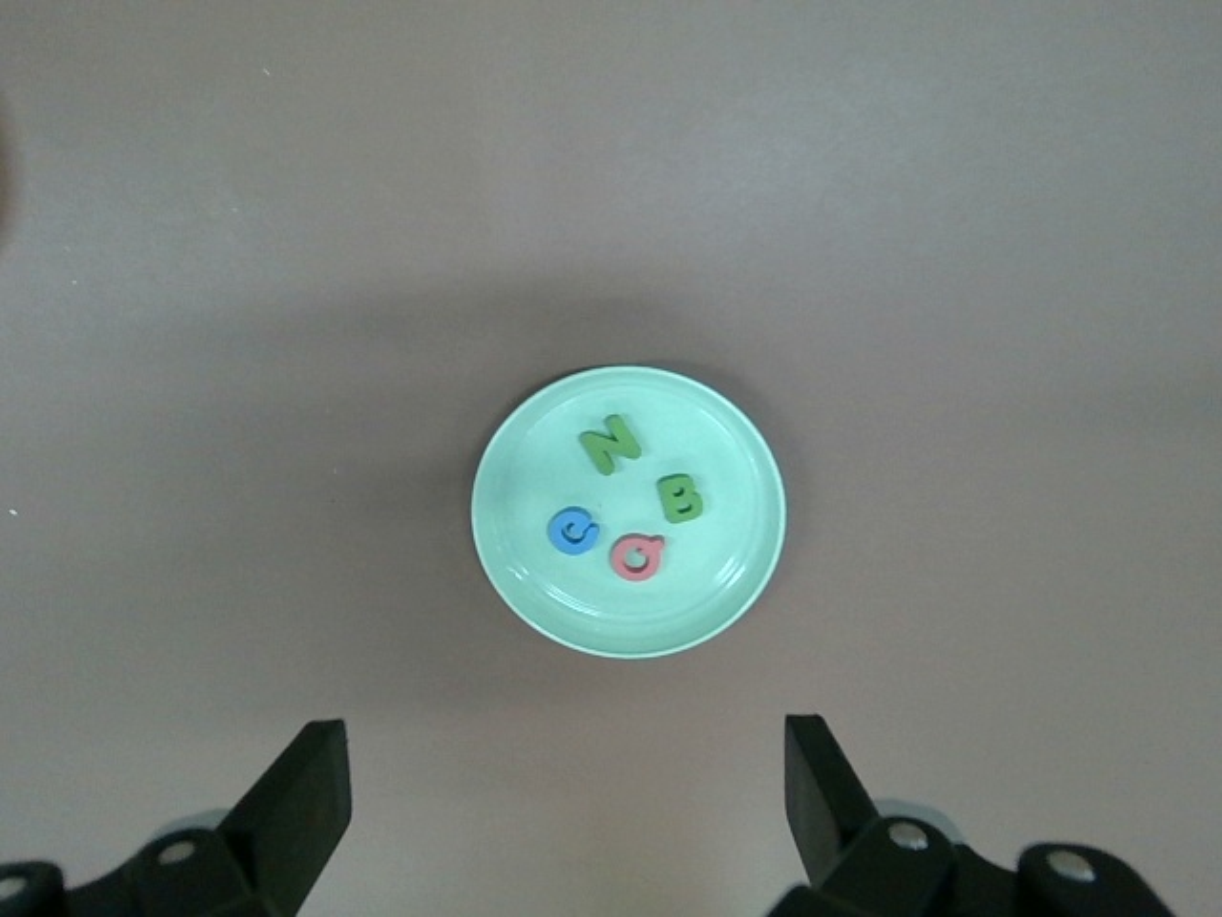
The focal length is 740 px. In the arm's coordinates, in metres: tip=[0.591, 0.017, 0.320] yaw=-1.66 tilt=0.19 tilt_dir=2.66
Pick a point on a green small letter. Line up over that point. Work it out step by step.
Green small letter: at (608, 444)
Where the gripper would land: (630, 412)
Gap right in the image ≈ -0.013 m
Gap up in the image ≈ -0.020 m
Image right, in the arm's axes = (cos(yaw), sin(yaw)) = (cos(-1.66), sin(-1.66)) = (-0.089, -0.996)
Image up, in the arm's axes = (-sin(yaw), cos(yaw)) = (0.996, -0.089)
Move = gap right × image right + gap up × image up = -0.013 × (-0.089, -0.996) + (-0.020) × (0.996, -0.089) = (-0.019, 0.015) m
New position = tip + move = (0.591, 0.017) + (-0.019, 0.015) = (0.572, 0.032) m
Distance to move = √((-0.019)² + 0.015²) = 0.024 m
Lined up to begin with (within 0.02 m)? 0.024 ≥ 0.02, so no
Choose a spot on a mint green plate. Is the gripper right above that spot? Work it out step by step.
Mint green plate: at (587, 591)
Where the gripper would land: (630, 412)
Gap right in the image ≈ -0.029 m
Gap up in the image ≈ -0.125 m
Image right, in the arm's axes = (cos(yaw), sin(yaw)) = (cos(-1.66), sin(-1.66)) = (-0.089, -0.996)
Image up, in the arm's axes = (-sin(yaw), cos(yaw)) = (0.996, -0.089)
Move = gap right × image right + gap up × image up = -0.029 × (-0.089, -0.996) + (-0.125) × (0.996, -0.089) = (-0.122, 0.040) m
New position = tip + move = (0.591, 0.017) + (-0.122, 0.040) = (0.469, 0.057) m
Distance to move = √((-0.122)² + 0.040²) = 0.128 m
Lined up (within 0.02 m)? 0.128 ≥ 0.02, so no
